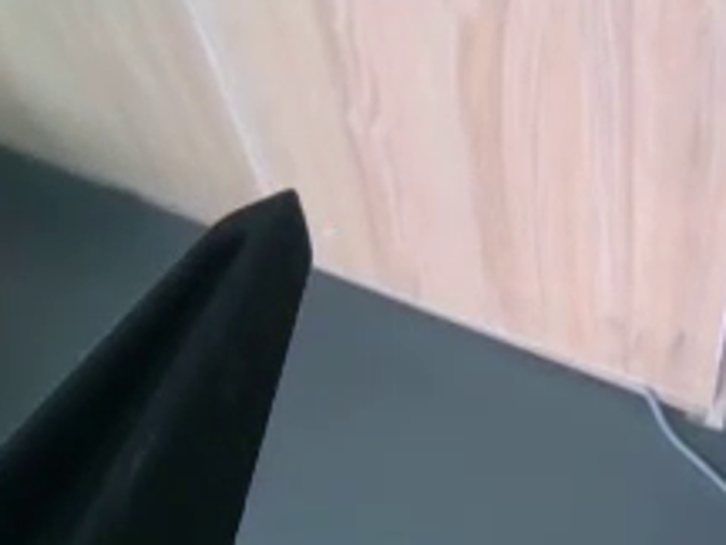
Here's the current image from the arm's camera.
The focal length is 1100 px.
<question>How far away from the viewer does the spot at pixel (640, 334) sit (cm)? Reply in plain English.</question>
<answer>From the viewpoint of this photo, the spot at pixel (640, 334) is 87.8cm away.</answer>
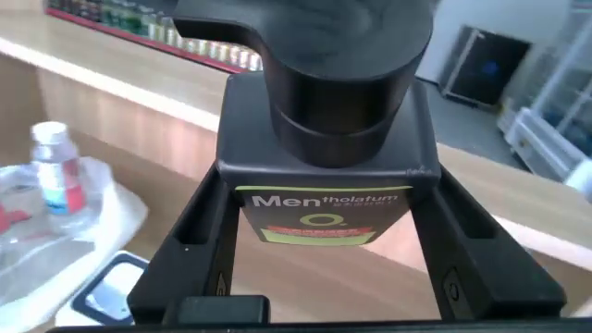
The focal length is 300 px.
<question>How far away from the viewer does the black bottle at pixel (323, 213) sit (cm)? Reply in plain English.</question>
<answer>From the viewpoint of this photo, the black bottle at pixel (323, 213) is 10.8cm away.</answer>
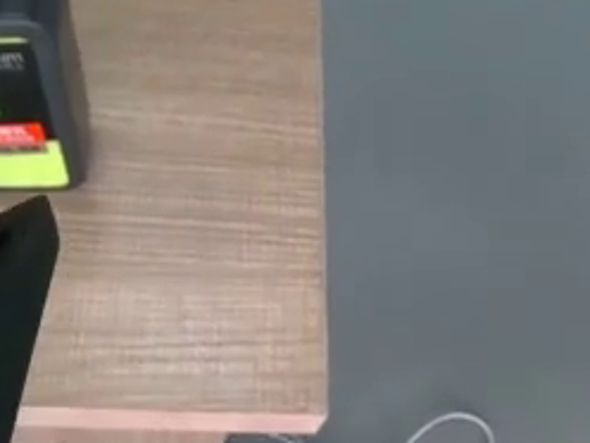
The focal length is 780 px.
<question>How far away from the viewer does the spot at pixel (581, 310) sit (cm)? Reply in plain English.</question>
<answer>From the viewpoint of this photo, the spot at pixel (581, 310) is 97.3cm away.</answer>
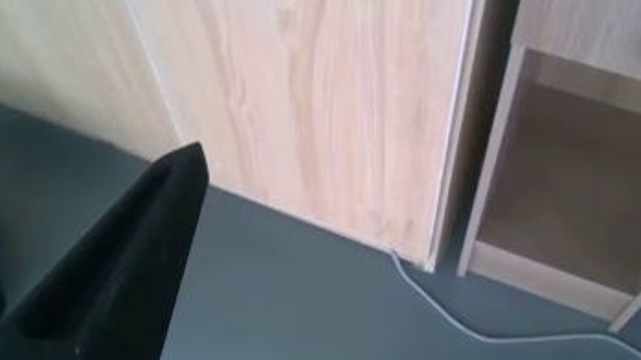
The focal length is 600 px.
<question>How far away from the viewer does the spot at pixel (544, 21) sit (cm)? Reply in plain English.</question>
<answer>From the viewpoint of this photo, the spot at pixel (544, 21) is 54.9cm away.</answer>
